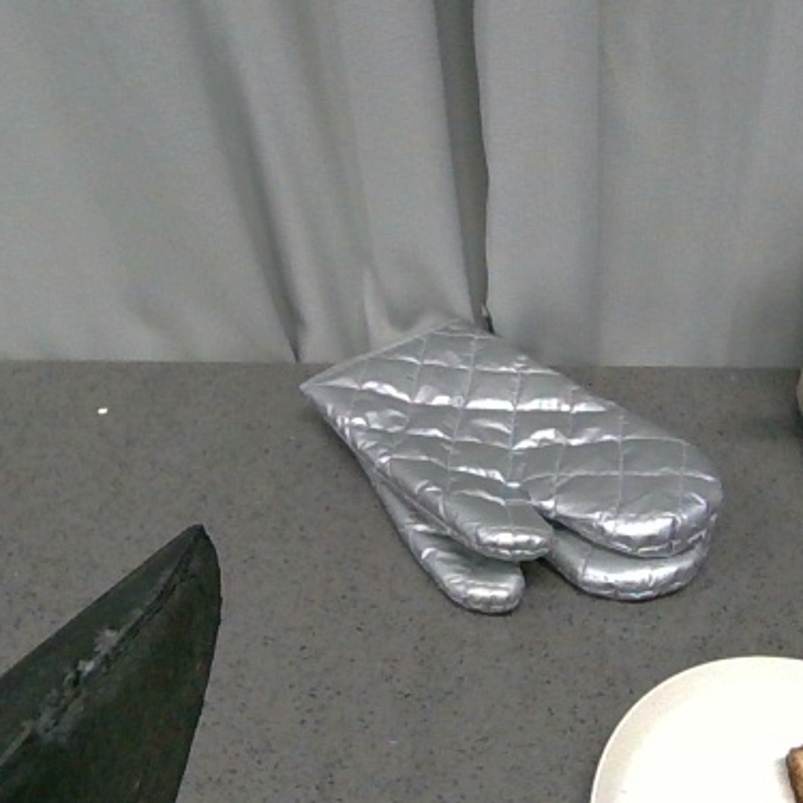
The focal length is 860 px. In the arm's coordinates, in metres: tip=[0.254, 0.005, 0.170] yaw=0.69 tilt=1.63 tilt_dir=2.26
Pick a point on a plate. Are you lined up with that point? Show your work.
Plate: at (699, 782)
Where the gripper would land if it went straight down: below the picture
Gap right in the picture ≈ 0.093 m
Gap up in the picture ≈ 0.176 m
Picture right, in the arm's axes = (cos(yaw), sin(yaw)) = (cos(0.69), sin(0.69)) = (0.771, 0.637)
Picture up, in the arm's axes = (-sin(yaw), cos(yaw)) = (-0.637, 0.771)
Move = gap right * picture right + gap up * picture up = 0.093 * (0.771, 0.637) + 0.176 * (-0.637, 0.771) = (-0.040, 0.195) m
Target = tip + move = (0.254, 0.005) + (-0.040, 0.195) = (0.214, 0.200) m
Length of the move = sqrt((-0.040)^2 + 0.195^2) = 0.199 m
Lined up (within 0.02 m)? 0.199 >= 0.02, so no
